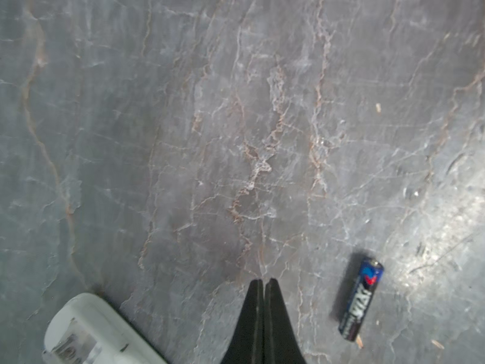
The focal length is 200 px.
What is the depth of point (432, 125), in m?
0.096
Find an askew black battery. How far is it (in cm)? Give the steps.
Pixel: (371, 271)
Edges: (343, 337), (375, 260)
Size in pixels = sqrt((375 - 343)^2 + (337 - 260)^2) = 83 px
Real size: about 4.7 cm
Distance = focal length * real size / size in pixels = 200 * 4.7 / 83 = 11.3 cm
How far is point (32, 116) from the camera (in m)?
0.145
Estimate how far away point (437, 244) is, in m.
0.102
